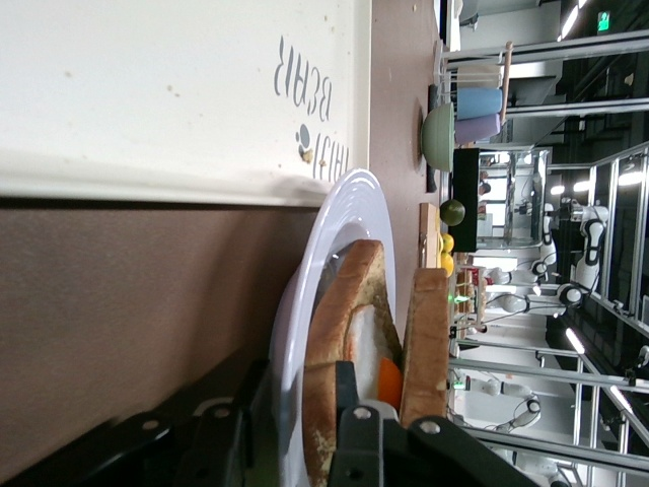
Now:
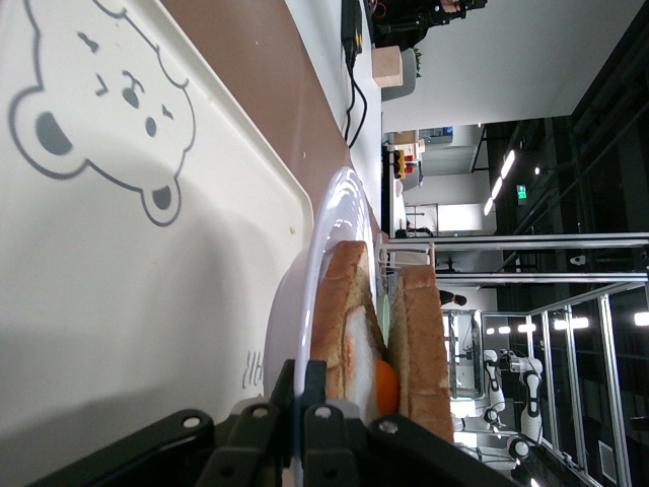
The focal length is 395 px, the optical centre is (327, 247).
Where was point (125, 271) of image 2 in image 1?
out of view
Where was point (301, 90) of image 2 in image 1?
out of view
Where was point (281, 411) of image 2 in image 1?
on the gripper
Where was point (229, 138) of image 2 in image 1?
out of view
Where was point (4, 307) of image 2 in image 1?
out of view
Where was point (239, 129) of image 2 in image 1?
out of view
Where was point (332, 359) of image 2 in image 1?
moved
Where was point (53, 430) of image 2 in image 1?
out of view
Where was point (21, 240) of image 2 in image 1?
out of view
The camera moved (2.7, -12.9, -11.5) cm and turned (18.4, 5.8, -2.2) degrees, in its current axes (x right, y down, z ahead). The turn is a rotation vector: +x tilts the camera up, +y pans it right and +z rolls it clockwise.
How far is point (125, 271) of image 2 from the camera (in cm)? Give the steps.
In image 1: out of view, so can't triangulate
Depth ≈ 19.5 cm
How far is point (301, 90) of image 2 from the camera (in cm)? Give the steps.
In image 1: out of view, so can't triangulate
Depth ≈ 49.8 cm
